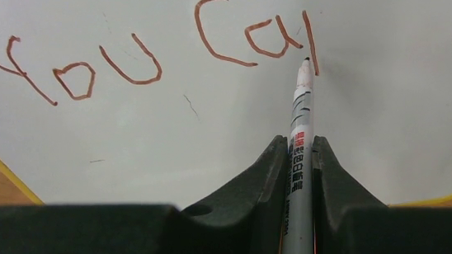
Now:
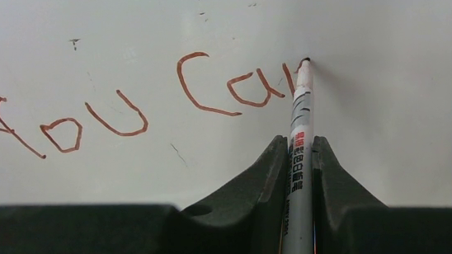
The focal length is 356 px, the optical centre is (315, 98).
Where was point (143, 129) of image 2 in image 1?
[157, 77]
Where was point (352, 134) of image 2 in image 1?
[369, 91]
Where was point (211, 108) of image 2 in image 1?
[227, 57]
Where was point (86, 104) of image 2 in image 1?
[100, 47]
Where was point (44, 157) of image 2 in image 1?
[55, 104]
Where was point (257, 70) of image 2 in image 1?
[276, 17]
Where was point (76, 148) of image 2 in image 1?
[88, 95]
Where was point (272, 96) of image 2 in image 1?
[290, 47]
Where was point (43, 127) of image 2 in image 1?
[56, 71]
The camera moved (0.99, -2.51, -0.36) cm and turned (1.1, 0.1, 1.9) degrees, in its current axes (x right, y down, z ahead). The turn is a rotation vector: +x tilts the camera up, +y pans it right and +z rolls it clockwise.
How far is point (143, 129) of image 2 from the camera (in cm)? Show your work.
Same point in image 1: (157, 77)
Lens distortion: small
Corrected for the turn = (157, 77) rotated by (-1.1, -0.1, -1.9) degrees = (156, 89)
Disparity in y = 89 − 129 = -40 px
Pixels from centre = 89 − 98 = -9 px
Depth = (focal length × move down − pixels from centre × move ahead) / disparity = (356 × (-2.51) − (-9) × (-0.36)) / (-40) = (-893.56 − 3.24) / (-40) = -896.8 / (-40) = 22.4 cm
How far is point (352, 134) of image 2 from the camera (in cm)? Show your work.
Same point in image 1: (369, 91)
Lens distortion: small
Corrected for the turn = (369, 91) rotated by (-1.1, -0.1, -1.9) degrees = (368, 96)
Disparity in y = 96 − 134 = -38 px
Pixels from centre = 96 − 98 = -2 px
Depth = (focal length × move down − pixels from centre × move ahead) / disparity = (356 × (-2.51) − (-2) × (-0.36)) / (-38) = (-893.56 − 0.72) / (-38) = -894.28 / (-38) = 23.5 cm
